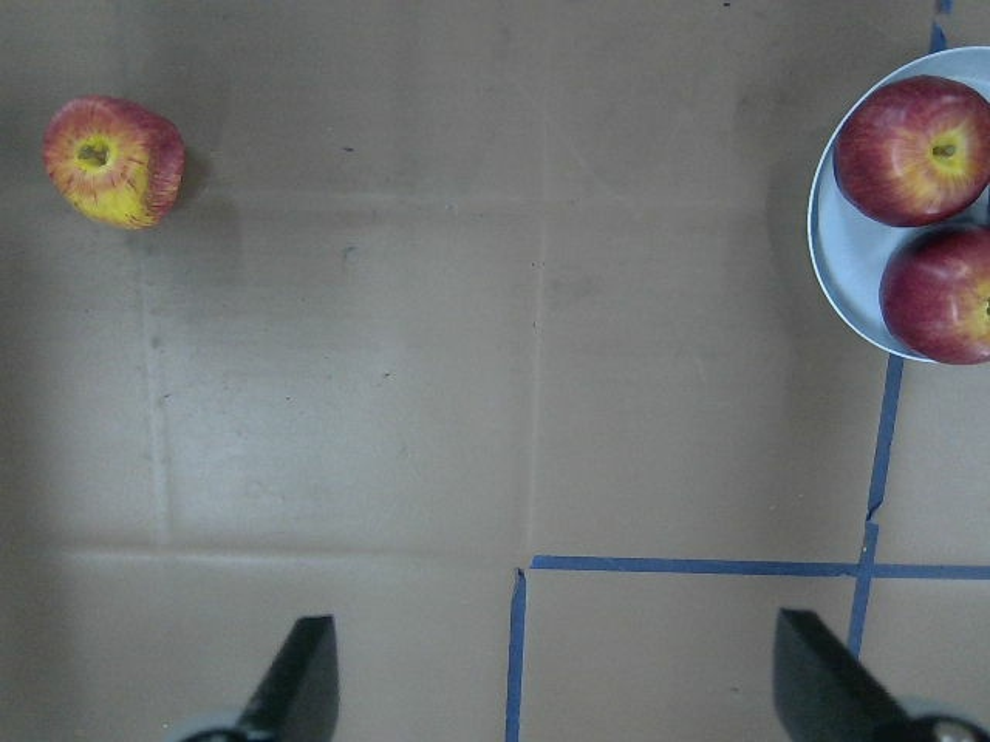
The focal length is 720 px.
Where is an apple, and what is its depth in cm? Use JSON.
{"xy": [115, 155], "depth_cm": 38.2}
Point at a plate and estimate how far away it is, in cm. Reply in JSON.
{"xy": [851, 246], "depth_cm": 43.8}
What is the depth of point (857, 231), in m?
0.437
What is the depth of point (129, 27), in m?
0.423
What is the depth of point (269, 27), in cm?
42.2
